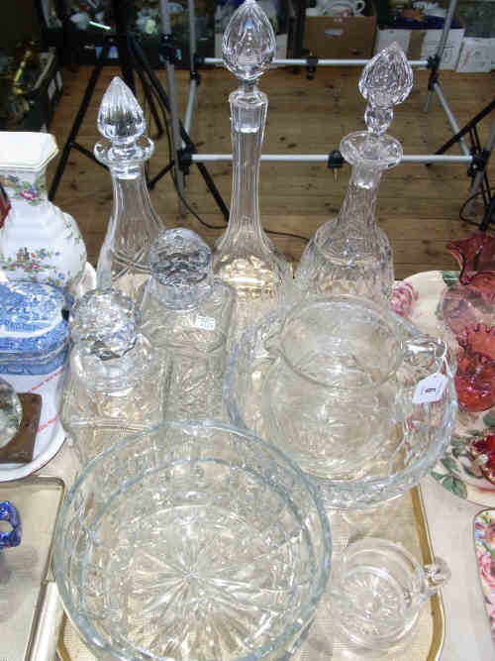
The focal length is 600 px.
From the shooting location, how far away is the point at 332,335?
67 cm

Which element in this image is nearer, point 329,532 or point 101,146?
point 329,532

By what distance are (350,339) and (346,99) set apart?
6.02 ft

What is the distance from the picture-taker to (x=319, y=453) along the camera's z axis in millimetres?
630

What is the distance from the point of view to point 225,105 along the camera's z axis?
2223mm

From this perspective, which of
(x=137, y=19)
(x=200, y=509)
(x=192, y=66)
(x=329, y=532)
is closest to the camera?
(x=329, y=532)

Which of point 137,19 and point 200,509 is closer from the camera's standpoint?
point 200,509

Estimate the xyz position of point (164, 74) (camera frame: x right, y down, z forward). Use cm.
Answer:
(-32, -100, 234)

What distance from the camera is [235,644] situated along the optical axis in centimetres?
50

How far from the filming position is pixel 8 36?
193 cm

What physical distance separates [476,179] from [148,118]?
43.8 inches

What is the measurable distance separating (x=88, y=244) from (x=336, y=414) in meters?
1.19

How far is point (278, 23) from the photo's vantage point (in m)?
2.19

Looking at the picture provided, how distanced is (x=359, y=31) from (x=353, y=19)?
0.16 feet

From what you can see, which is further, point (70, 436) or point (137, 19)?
point (137, 19)

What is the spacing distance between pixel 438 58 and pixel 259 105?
1405mm

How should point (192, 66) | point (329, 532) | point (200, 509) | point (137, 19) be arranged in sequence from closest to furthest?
point (329, 532), point (200, 509), point (192, 66), point (137, 19)

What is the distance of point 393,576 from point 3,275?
0.59 metres

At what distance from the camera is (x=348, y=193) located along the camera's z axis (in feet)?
2.46

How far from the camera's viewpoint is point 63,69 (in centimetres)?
233

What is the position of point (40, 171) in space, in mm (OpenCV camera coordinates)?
(-239, -182, 690)

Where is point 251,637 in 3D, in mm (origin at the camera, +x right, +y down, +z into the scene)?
(4, 257, 502)

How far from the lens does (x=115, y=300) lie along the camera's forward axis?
567 millimetres
